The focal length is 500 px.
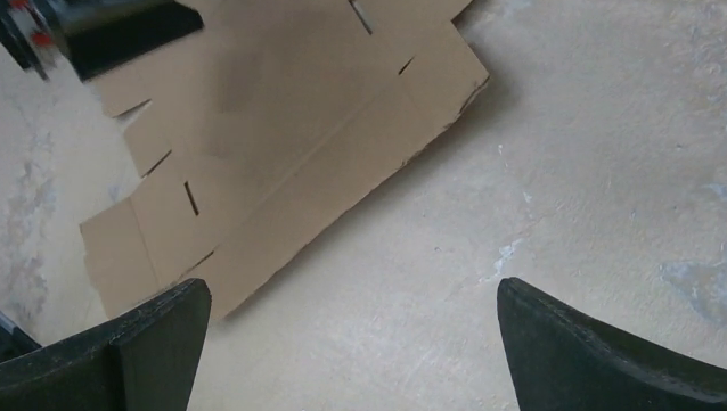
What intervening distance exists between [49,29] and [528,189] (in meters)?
0.210

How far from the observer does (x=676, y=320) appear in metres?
0.202

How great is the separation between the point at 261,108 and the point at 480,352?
205mm

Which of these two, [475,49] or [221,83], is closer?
[475,49]

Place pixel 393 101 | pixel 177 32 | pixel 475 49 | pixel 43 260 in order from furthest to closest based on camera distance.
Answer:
pixel 43 260, pixel 177 32, pixel 393 101, pixel 475 49

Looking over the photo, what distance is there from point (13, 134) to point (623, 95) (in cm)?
56.8

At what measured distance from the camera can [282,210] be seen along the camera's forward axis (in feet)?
1.041

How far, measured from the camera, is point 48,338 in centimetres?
47.2

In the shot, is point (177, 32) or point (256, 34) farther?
point (256, 34)

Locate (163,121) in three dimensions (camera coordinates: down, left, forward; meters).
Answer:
(-0.065, 0.155, 0.384)

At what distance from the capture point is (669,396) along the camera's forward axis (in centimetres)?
6.7

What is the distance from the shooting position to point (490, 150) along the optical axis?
0.247 meters

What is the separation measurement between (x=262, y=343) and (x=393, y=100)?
176 mm

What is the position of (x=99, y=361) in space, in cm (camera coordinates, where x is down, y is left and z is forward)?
(2.8, 4.7, 8.5)

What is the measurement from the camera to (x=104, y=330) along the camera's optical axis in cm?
9.8

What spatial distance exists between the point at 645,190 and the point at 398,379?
0.154 m

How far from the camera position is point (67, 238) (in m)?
0.455

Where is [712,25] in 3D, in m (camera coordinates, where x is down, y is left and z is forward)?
(-0.072, -0.139, 0.202)

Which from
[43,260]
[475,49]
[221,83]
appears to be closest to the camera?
[475,49]

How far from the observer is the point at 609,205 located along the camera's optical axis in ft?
0.716

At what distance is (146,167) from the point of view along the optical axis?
15.46 inches

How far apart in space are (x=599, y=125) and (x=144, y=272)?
0.338 metres
